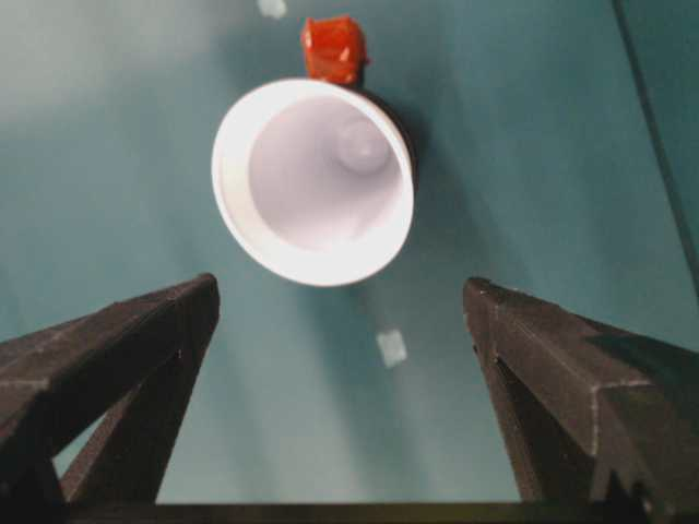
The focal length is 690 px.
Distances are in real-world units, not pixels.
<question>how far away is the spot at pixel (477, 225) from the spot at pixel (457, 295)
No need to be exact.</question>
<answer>4 cm</answer>
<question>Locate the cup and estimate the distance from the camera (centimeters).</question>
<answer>(315, 180), 32 cm</answer>
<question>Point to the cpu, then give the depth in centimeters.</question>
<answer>I can't tell, because I don't see any cpu.</answer>
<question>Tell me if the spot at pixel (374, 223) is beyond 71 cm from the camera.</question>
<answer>No</answer>
